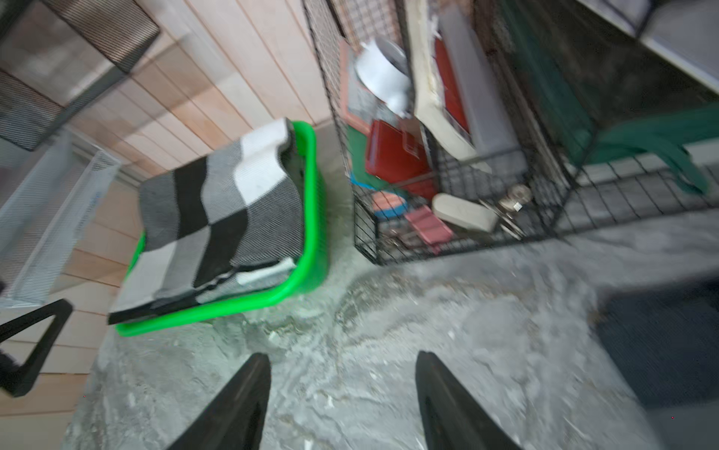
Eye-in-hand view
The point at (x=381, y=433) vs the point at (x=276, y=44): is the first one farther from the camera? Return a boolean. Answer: false
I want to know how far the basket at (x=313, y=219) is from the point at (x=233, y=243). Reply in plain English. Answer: ~12.1 centimeters
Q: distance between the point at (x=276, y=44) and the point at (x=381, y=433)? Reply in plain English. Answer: That's roughly 55.0 centimeters.
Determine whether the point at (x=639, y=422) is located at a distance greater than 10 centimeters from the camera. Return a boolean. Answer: true
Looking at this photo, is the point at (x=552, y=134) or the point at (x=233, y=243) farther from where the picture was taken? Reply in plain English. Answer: That's the point at (x=233, y=243).
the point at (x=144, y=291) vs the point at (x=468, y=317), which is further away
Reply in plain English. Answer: The point at (x=144, y=291) is the farther one.
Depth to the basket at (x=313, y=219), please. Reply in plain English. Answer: 30.8 centimeters.
